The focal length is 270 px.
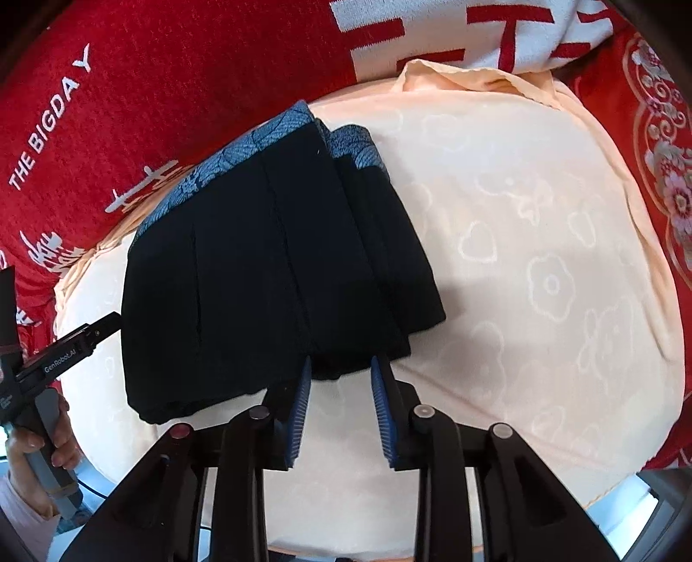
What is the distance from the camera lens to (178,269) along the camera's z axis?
0.586 ft

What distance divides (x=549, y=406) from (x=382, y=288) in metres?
0.154

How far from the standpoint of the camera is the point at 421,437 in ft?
0.220

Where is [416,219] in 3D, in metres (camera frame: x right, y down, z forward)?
(0.056, -0.056, 0.186)

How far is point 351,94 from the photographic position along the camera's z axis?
0.681 ft

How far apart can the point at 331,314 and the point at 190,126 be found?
0.812 feet

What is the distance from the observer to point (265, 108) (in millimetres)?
215

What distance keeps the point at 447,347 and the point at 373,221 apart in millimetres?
96

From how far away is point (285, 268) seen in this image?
0.473 feet

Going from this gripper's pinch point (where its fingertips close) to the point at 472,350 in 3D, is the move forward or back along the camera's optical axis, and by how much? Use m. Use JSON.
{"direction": "forward", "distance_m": 0.031}

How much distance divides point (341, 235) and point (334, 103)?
0.561 ft

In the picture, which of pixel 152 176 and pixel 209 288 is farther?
pixel 152 176

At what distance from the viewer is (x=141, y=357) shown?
0.187 m

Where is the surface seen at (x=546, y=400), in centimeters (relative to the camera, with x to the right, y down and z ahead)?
(14.8, 7.6, 13.6)

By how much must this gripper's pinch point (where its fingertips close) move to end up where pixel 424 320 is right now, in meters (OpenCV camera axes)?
(0.047, -0.022, 0.016)

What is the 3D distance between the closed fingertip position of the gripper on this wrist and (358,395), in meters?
0.060

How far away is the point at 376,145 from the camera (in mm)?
201

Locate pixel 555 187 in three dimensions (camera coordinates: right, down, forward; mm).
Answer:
(183, -92, 157)

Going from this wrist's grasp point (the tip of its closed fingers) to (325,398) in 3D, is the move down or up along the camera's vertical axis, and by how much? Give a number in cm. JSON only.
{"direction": "down", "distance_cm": 3.8}

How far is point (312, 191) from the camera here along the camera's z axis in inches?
5.78

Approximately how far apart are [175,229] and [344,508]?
0.267m

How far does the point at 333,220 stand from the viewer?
0.465ft

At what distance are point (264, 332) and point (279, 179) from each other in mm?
95

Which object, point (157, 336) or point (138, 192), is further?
point (138, 192)
